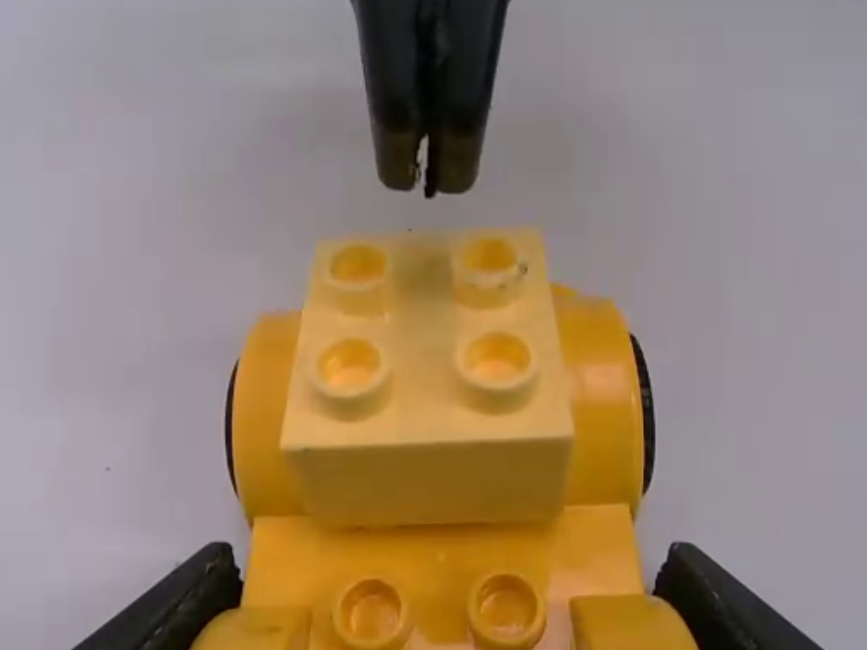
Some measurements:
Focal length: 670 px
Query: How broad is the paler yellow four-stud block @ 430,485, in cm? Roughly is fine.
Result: Somewhere near 3 centimetres.
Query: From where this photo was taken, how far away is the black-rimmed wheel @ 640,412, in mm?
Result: Depth: 88 millimetres.
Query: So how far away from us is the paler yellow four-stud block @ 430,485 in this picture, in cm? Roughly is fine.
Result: Depth: 8 centimetres.
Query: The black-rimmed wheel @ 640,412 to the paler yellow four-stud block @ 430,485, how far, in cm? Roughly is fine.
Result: It's about 3 centimetres.
